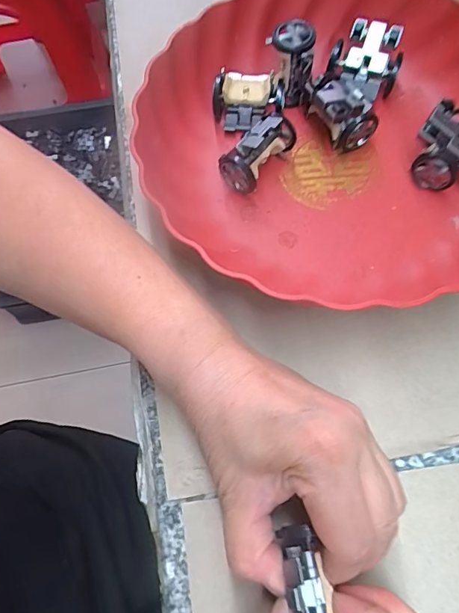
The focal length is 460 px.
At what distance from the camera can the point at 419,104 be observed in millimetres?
344

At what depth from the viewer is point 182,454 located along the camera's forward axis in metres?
0.246

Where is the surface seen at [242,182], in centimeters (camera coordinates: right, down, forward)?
(0.8, -7.9, 29.9)

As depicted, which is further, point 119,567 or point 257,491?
point 119,567

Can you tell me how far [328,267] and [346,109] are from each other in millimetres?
103

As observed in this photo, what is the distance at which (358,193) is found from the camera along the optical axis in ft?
1.014

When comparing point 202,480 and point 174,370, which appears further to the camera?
point 202,480

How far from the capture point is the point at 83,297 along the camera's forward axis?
0.730ft

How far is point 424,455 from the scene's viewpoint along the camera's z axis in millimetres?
244

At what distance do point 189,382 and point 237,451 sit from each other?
1.48 inches

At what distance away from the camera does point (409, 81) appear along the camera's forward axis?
0.344 metres

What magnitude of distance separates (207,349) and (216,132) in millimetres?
186

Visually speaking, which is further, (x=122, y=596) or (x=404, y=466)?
(x=122, y=596)

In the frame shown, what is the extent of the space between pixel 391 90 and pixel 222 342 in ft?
0.795

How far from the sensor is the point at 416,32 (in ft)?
1.080

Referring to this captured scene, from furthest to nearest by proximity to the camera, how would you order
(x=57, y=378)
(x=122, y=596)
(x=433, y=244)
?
1. (x=57, y=378)
2. (x=122, y=596)
3. (x=433, y=244)

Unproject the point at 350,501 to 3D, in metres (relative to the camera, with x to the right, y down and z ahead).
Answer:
(0.046, 0.074, 0.178)

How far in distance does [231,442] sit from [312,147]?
220 millimetres

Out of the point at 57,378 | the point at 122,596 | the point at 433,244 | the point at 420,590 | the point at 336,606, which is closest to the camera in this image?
the point at 336,606

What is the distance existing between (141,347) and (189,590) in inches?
4.71

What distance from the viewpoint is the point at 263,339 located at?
277 mm

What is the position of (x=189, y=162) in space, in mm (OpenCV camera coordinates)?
(-27, -96, 312)

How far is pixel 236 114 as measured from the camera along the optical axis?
0.332 metres
